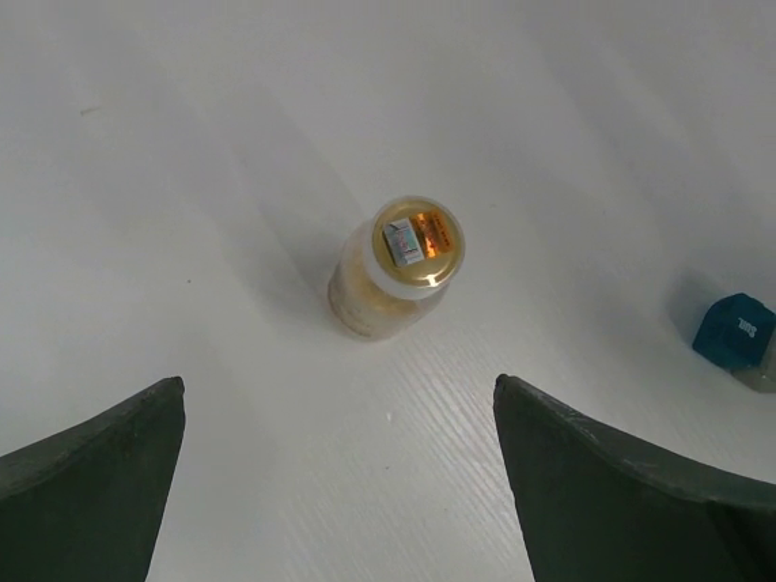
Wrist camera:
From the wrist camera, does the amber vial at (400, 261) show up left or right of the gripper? Right
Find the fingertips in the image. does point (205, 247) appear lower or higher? Higher
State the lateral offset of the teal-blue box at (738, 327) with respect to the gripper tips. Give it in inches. 9.1 inches to the right
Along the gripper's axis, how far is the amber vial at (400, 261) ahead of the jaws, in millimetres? ~69 millimetres
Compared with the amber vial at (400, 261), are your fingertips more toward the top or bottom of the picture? Bottom
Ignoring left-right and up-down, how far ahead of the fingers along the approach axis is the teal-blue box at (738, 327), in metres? ~0.113 metres
